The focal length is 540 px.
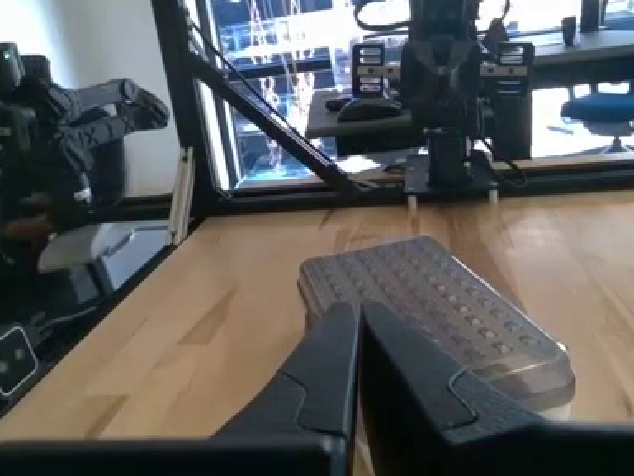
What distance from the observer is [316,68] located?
3112mm

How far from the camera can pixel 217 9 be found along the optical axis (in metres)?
3.10

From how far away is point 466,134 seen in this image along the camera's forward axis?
0.71 meters

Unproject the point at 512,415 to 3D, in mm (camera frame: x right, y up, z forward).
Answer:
(22, -20, 61)

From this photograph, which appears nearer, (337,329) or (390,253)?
(337,329)

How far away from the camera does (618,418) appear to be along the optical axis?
33.0cm

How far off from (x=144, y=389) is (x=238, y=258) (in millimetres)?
246

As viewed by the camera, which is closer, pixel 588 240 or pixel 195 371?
pixel 195 371

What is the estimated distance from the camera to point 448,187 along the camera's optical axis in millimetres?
731

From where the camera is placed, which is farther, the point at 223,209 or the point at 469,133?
the point at 223,209

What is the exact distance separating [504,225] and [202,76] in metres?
0.46

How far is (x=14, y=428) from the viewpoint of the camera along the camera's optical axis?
1.273 ft

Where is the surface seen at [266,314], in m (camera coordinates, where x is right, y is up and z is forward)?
(-0.048, -0.072, 0.505)

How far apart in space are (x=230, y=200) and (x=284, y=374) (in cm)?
75.2

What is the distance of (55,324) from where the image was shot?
19.47 inches

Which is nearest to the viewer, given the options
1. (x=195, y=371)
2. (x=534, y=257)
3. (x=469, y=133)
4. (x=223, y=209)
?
(x=195, y=371)

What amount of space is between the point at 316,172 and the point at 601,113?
2.48 m

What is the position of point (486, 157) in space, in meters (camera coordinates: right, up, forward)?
(0.241, 0.114, 0.766)

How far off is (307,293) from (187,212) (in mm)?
387

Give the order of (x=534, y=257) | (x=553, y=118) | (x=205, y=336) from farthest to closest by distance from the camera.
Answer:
(x=553, y=118)
(x=534, y=257)
(x=205, y=336)

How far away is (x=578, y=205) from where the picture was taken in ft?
2.17

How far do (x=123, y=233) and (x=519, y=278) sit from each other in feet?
1.75

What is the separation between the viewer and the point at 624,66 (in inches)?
39.55
